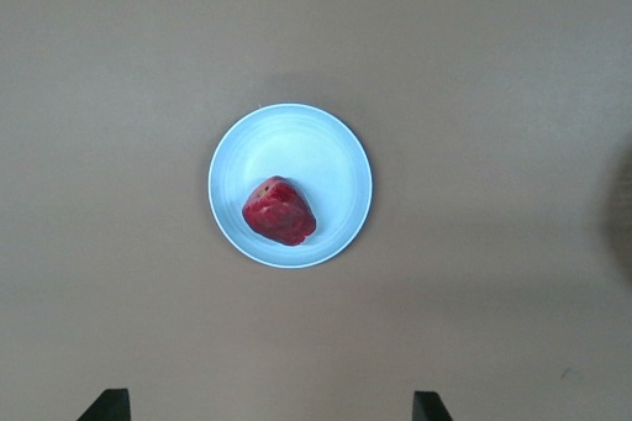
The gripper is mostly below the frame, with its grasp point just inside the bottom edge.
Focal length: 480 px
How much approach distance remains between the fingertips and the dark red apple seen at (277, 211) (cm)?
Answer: About 38 cm.
